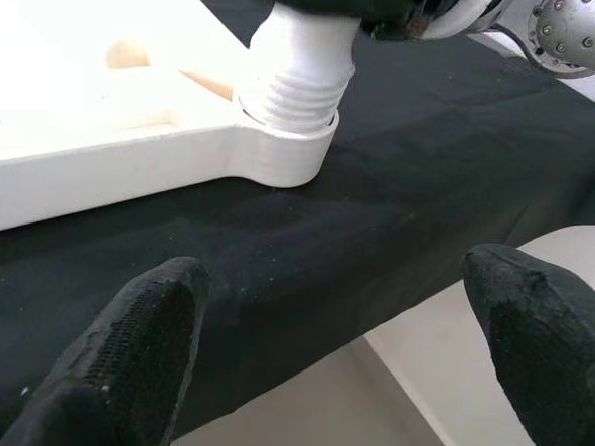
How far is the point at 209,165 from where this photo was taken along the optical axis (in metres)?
0.226

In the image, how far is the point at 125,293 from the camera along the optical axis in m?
0.078

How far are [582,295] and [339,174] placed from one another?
19.7cm

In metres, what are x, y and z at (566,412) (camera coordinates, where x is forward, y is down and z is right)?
(0.063, 0.030, 0.043)

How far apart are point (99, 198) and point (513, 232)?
1.063ft

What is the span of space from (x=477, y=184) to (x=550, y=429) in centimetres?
25.3

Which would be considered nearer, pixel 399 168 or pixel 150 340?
pixel 150 340

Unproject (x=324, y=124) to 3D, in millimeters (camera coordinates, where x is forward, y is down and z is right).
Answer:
(224, -54, 15)

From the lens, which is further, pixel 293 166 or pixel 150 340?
pixel 293 166

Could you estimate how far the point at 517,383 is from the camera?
7.5 centimetres

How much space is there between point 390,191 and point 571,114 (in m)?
0.278

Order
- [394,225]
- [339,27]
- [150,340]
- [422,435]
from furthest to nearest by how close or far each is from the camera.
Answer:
[422,435] > [394,225] > [339,27] > [150,340]

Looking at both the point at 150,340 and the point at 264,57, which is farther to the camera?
the point at 264,57

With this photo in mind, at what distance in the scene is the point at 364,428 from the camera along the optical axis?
825 millimetres

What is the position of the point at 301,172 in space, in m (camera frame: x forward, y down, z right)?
(0.239, -0.029, 0.003)

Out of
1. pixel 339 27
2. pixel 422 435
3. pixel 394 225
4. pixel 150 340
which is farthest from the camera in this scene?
pixel 422 435

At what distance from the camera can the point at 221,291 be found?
0.193m

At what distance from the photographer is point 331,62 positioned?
0.192 metres

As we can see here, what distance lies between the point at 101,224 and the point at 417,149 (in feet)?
0.707

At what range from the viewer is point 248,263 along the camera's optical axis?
205 mm

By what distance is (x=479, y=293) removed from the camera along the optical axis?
90 millimetres

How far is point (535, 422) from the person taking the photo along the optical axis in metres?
0.071
